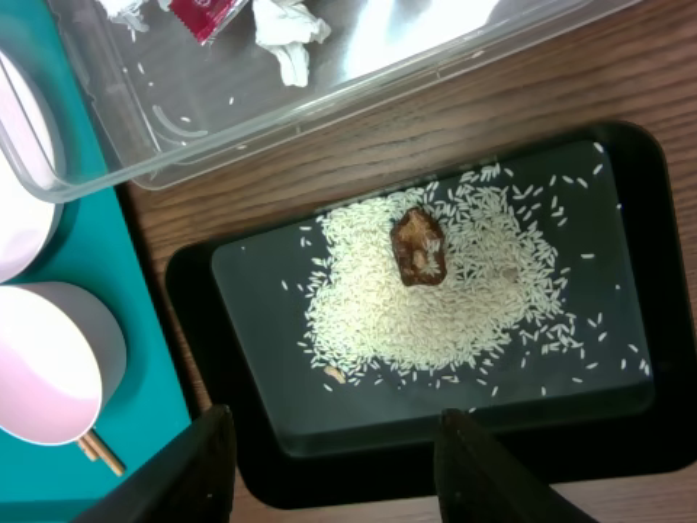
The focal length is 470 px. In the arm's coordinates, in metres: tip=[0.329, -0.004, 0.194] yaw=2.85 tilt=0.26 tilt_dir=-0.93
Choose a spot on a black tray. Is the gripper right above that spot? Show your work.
Black tray: at (334, 445)
Where the gripper would land: (401, 237)
Error right in the picture ≈ -0.042 m
Error up in the picture ≈ -0.159 m
Picture right, in the arm's axes = (cos(yaw), sin(yaw)) = (cos(2.85), sin(2.85)) = (-0.958, 0.287)
Picture up, in the arm's axes = (-sin(yaw), cos(yaw)) = (-0.287, -0.958)
Move = error right · picture right + error up · picture up = -0.042 · (-0.958, 0.287) + (-0.159) · (-0.287, -0.958) = (0.086, 0.140) m
New position = tip + move = (0.329, -0.004) + (0.086, 0.140) = (0.415, 0.136) m
Length of the move = √(0.086² + 0.140²) = 0.164 m
Lined up (within 0.02 m)? 0.164 ≥ 0.02, so no
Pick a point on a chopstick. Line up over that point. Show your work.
Chopstick: at (96, 451)
Where the gripper would land: (401, 237)
Error right in the picture ≈ -0.243 m
Error up in the picture ≈ -0.198 m
Picture right, in the arm's axes = (cos(yaw), sin(yaw)) = (cos(2.85), sin(2.85)) = (-0.958, 0.287)
Picture up, in the arm's axes = (-sin(yaw), cos(yaw)) = (-0.287, -0.958)
Move = error right · picture right + error up · picture up = -0.243 · (-0.958, 0.287) + (-0.198) · (-0.287, -0.958) = (0.290, 0.120) m
New position = tip + move = (0.329, -0.004) + (0.290, 0.120) = (0.619, 0.116) m
Length of the move = √(0.290² + 0.120²) = 0.314 m
Lined up before the move (within 0.02 m)? 0.314 ≥ 0.02, so no
